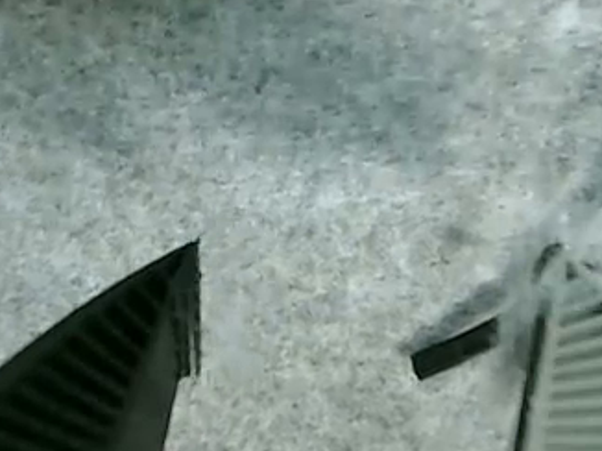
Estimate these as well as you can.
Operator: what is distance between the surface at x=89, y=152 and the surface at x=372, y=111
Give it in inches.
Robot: 1.8 inches
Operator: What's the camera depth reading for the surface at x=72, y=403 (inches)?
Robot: 3.8 inches
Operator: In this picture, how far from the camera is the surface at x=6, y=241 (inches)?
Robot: 5.6 inches
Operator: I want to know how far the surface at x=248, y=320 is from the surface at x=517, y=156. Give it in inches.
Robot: 2.1 inches
